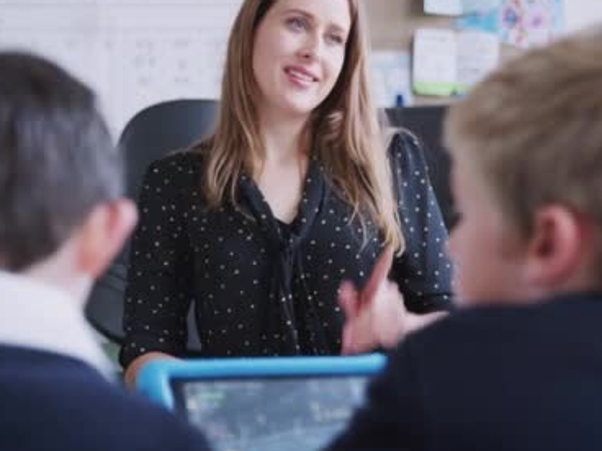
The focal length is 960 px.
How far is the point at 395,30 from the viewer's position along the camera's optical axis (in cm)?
239

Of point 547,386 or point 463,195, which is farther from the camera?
point 463,195

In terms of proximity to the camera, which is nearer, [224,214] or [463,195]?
[463,195]

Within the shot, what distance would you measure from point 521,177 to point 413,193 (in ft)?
3.09

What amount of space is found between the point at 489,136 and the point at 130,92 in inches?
73.5

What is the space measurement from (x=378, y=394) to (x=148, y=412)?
14cm

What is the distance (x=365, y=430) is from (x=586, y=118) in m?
0.22

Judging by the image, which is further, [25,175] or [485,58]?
[485,58]

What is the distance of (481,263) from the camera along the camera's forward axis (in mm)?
609

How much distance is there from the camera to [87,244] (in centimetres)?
64

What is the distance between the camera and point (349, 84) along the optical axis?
149cm

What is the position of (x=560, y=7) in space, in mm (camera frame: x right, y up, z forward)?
(650, 548, 2414)

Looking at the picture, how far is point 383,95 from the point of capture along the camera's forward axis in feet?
7.83

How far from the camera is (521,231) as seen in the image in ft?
1.91

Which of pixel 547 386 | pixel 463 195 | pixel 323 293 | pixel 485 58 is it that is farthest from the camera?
pixel 485 58

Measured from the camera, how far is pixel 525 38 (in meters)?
2.41

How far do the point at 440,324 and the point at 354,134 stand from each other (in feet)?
3.03

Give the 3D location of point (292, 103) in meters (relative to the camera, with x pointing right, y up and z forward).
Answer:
(-0.01, 0.18, 1.45)

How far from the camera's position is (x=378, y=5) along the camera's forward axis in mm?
2378

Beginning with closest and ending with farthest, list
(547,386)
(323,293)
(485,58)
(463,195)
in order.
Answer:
(547,386)
(463,195)
(323,293)
(485,58)

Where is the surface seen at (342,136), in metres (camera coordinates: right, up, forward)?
(0.06, 0.14, 1.47)

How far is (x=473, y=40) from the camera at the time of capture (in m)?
2.39

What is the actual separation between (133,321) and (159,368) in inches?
26.0
